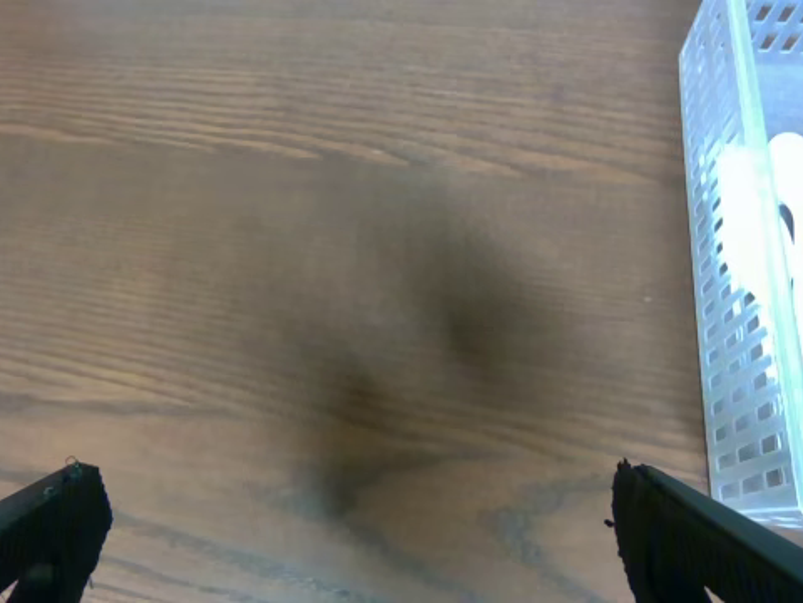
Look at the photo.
Q: Does the white spoon at [802, 176] lie left or right of the jaws?
A: right
Q: How far forward along the gripper's axis does the white spoon at [802, 176] sit relative to the gripper's fingertips? Measure in m. No need to be exact. Number only.
A: 0.26
